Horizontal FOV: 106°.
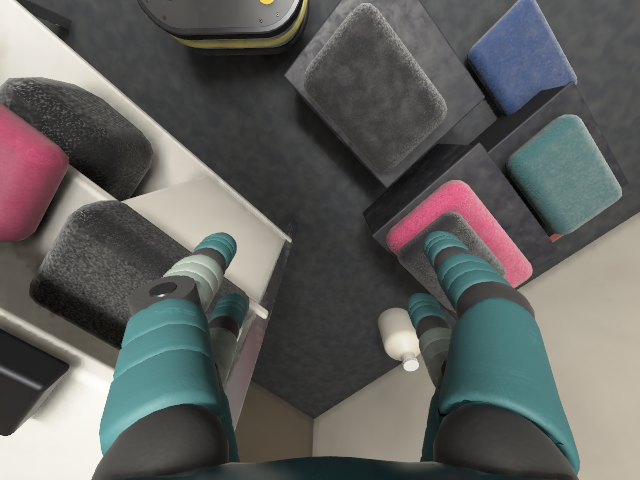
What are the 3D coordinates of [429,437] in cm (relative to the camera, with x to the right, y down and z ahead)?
(3.3, 5.9, 7.2)

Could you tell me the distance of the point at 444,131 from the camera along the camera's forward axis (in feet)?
2.39

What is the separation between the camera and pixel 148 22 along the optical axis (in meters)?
0.81

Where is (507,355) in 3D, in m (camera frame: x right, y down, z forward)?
(0.037, 0.023, 0.048)

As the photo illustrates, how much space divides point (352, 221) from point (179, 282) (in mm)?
1022

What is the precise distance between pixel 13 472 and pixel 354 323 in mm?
1159

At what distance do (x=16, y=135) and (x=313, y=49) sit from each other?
63.8cm

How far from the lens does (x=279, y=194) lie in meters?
1.03

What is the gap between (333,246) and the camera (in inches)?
44.30

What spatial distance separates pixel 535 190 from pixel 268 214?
3.163 feet

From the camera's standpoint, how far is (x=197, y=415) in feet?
0.13

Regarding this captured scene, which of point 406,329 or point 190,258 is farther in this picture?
point 406,329

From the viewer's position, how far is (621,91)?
865 mm

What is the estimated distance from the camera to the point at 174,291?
71 millimetres

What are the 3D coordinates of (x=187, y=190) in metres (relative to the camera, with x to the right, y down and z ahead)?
(-0.350, -0.131, 0.633)

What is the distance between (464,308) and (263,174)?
101.6cm

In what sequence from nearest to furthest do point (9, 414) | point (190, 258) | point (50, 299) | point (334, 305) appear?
point (190, 258) < point (9, 414) < point (50, 299) < point (334, 305)

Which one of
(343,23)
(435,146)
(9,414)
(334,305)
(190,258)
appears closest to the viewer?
(190,258)

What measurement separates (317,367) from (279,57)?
5.023 ft

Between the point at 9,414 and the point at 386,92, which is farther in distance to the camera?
the point at 386,92

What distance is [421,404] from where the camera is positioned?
1.17 metres

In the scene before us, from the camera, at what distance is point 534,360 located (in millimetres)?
47

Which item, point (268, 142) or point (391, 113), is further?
point (268, 142)
